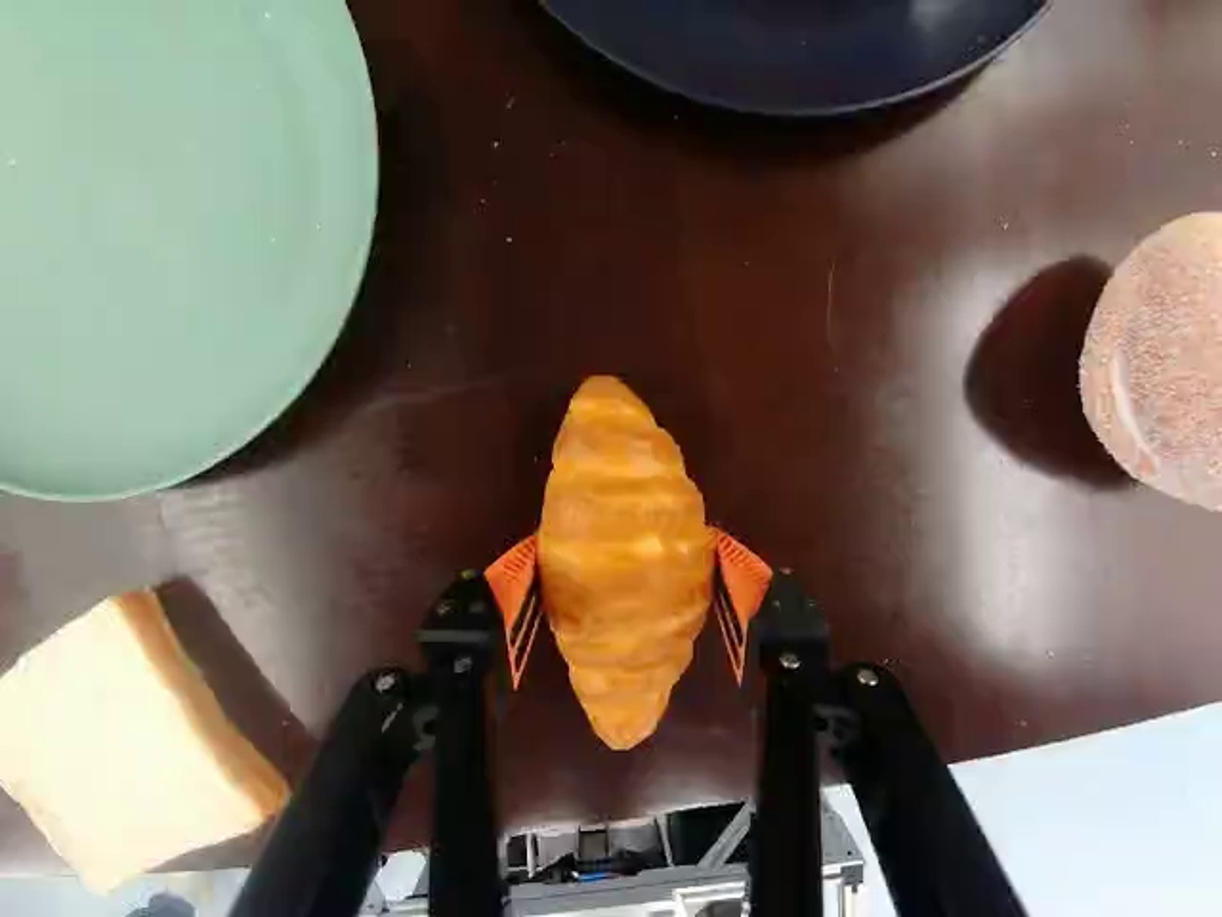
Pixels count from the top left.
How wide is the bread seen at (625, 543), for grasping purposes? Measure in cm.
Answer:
6 centimeters
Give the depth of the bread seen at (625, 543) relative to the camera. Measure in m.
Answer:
0.15 meters
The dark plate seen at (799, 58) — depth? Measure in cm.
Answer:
17 centimeters
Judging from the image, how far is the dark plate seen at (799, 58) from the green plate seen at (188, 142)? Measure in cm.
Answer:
23 centimeters
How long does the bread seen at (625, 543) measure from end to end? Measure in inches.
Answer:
5 inches
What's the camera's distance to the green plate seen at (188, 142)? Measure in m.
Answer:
0.16 meters
